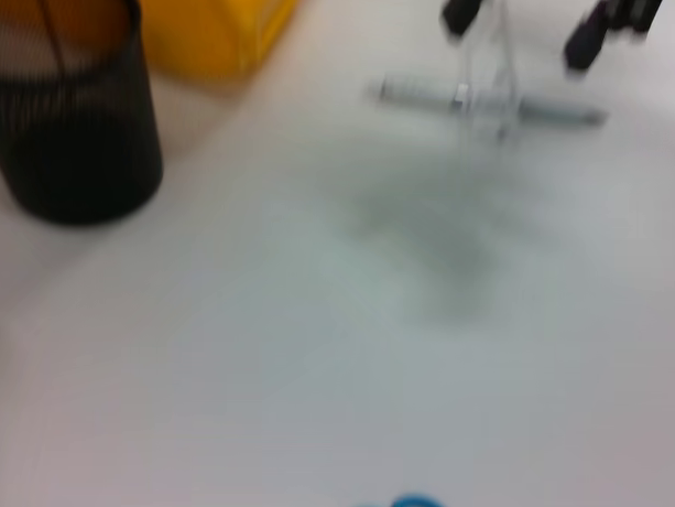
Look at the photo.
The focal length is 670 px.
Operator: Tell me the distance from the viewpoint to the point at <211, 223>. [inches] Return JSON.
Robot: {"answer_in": 13.8}
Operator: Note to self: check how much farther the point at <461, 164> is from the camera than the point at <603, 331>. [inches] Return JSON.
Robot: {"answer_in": 2.1}
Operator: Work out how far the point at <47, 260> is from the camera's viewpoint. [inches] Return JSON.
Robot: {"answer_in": 12.9}
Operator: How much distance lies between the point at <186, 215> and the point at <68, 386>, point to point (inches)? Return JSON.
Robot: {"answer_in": 4.1}
